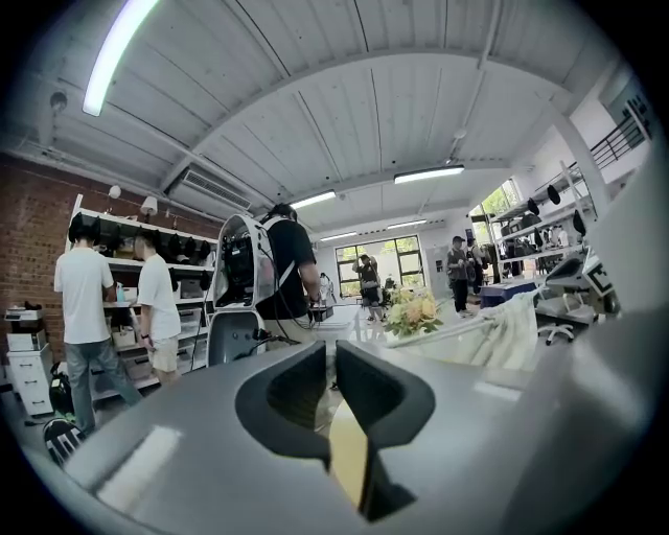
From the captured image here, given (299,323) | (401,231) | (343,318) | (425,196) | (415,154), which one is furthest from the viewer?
(401,231)

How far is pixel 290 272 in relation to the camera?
2.740 feet

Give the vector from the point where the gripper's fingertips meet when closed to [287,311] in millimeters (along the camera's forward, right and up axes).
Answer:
(660, -227, -190)

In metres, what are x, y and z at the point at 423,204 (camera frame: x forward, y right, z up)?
(3.927, 2.625, 1.700)

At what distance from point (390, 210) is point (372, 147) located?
2657 mm

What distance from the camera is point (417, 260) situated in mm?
5007

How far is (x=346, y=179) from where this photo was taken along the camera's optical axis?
2.765 m

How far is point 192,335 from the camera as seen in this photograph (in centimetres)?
152.2

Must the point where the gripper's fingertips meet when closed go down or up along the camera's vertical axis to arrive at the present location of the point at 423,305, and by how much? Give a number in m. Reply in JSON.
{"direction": "down", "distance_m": 0.058}

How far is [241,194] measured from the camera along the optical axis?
256.5 centimetres

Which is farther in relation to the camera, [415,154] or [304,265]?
[415,154]

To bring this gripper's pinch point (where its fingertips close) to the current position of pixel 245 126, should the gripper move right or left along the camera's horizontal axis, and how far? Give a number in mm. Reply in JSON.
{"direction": "left", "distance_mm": 1020}

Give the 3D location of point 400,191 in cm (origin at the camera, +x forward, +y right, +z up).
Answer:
(333.0, 163.8, 170.4)

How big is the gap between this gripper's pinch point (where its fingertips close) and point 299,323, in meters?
0.749

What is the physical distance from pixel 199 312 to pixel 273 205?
2.435m

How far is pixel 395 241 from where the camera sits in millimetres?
5134

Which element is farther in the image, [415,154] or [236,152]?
[415,154]

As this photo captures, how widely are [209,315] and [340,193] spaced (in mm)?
3001

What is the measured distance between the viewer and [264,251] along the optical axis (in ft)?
2.289

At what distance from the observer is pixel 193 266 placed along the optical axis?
1.718 m

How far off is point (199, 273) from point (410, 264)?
221.06 inches

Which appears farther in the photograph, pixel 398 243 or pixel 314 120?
pixel 398 243

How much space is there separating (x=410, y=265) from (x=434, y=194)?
96.88 inches

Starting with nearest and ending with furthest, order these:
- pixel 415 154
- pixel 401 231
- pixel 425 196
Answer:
pixel 415 154 < pixel 425 196 < pixel 401 231

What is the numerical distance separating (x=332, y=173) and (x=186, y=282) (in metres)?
2.819

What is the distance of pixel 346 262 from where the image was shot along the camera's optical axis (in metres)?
5.457

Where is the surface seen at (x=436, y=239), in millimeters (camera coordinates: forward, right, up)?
(4957, 3740, 869)
